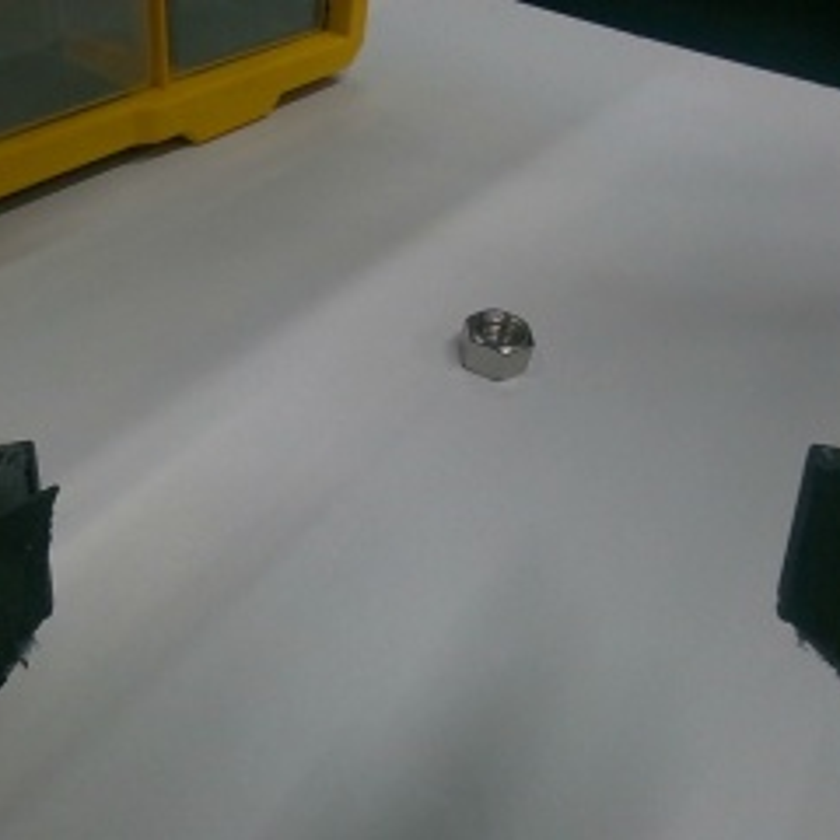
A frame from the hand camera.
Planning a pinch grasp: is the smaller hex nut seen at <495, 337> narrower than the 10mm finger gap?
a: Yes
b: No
b
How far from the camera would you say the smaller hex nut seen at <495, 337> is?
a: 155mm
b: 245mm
b
